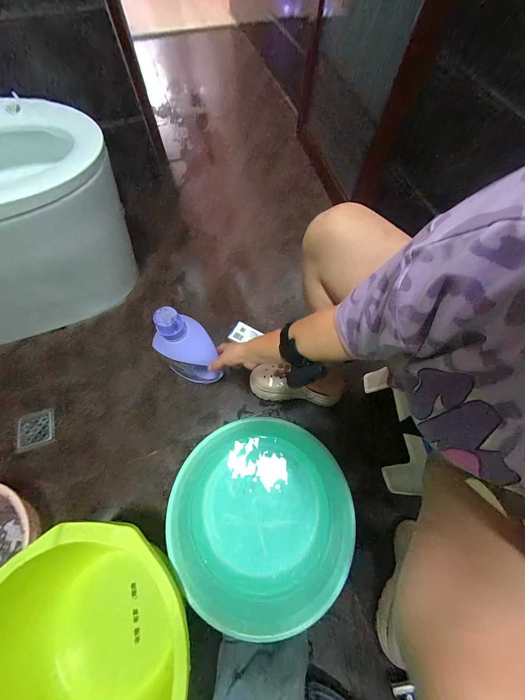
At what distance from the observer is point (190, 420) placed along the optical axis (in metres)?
0.735

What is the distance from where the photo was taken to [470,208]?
20.3 cm

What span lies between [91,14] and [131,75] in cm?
18.7

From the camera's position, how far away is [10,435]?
718 mm

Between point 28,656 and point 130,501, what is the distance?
0.939 ft

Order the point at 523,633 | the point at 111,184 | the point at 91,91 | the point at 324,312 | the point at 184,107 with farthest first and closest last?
the point at 184,107 → the point at 91,91 → the point at 111,184 → the point at 324,312 → the point at 523,633

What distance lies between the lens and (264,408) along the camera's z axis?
2.470 ft

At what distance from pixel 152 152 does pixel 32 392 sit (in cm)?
96.7

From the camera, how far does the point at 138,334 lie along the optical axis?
32.90 inches

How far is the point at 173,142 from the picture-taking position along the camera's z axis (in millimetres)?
1171

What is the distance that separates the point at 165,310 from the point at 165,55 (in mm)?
1825

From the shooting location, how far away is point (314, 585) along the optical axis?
510 millimetres

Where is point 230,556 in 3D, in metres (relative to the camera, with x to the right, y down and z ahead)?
(-0.071, 0.459, 0.567)

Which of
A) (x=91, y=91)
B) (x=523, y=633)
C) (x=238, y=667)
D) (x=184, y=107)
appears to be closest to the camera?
(x=523, y=633)

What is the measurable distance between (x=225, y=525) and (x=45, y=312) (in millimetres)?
786

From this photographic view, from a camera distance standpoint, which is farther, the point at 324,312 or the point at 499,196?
the point at 324,312

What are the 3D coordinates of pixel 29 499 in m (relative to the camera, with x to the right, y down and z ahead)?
(-0.595, 0.381, 0.652)

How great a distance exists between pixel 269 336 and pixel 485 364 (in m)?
0.335

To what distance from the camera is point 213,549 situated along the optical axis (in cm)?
57.0

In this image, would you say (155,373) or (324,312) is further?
(155,373)

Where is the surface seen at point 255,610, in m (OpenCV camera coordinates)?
(-0.013, 0.504, 0.493)

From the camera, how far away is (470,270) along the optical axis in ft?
0.629

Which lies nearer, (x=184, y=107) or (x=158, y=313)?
(x=158, y=313)
